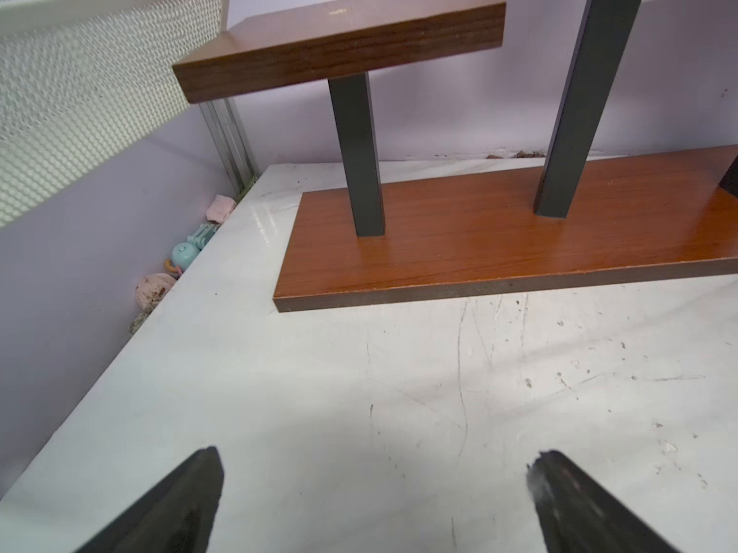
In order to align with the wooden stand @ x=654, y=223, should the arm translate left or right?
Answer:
Right, no doubt.
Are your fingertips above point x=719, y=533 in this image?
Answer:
Yes.
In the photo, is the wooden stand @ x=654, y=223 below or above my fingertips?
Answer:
In the photo, the wooden stand @ x=654, y=223 is above the fingertips.
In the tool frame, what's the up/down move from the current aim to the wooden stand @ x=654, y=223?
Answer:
Just 0.5 inches up.
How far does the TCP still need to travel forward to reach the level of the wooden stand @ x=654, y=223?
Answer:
Around 7.5 inches forward.
